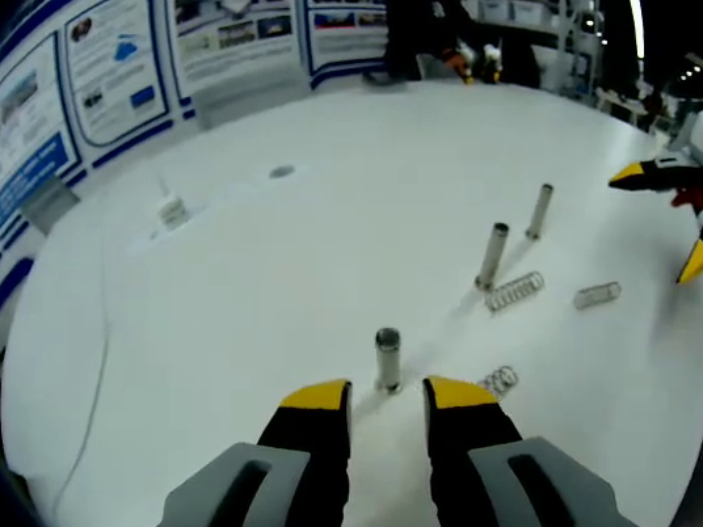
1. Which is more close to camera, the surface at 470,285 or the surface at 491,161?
The surface at 470,285 is nearer the lens.
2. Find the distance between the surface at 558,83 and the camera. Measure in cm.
About 140.1 cm.
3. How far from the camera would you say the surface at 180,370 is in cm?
Its depth is about 17.5 cm.
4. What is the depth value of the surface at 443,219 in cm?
The depth is 26.9 cm.
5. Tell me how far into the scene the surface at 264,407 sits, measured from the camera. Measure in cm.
I'd estimate 15.4 cm.
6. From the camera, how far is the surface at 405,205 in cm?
About 29.4 cm from the camera.
